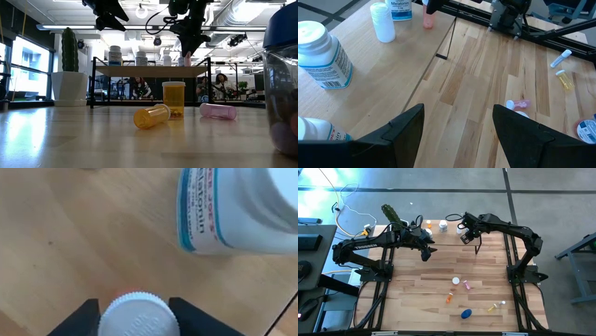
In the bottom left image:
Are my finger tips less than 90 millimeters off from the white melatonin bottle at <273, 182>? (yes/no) yes
